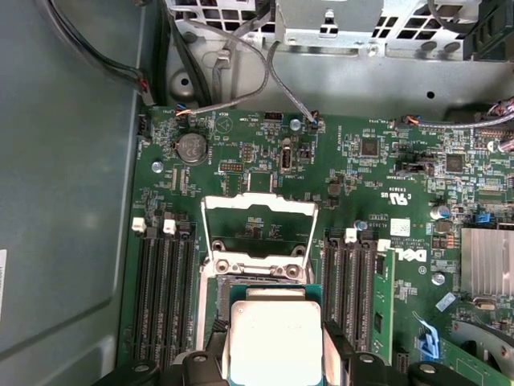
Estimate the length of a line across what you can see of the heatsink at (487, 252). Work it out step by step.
Physical span ≈ 4.1 cm
Opposite edges: (487, 229), (487, 294)
Span in the image = 294 - 229 = 65 px
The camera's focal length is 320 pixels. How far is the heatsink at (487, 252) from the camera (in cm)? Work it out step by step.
Distance from the camera = focal length × physical span / span in the image = 320 × 4.1 / 65 = 20.2 cm
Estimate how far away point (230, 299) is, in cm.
14.9
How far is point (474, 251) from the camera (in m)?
0.197
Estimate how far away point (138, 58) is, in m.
0.222
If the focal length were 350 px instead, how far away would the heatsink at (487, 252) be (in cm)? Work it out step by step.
Distance from the camera = focal length × physical span / span in the image = 350 × 4.1 / 65 = 22.1 cm
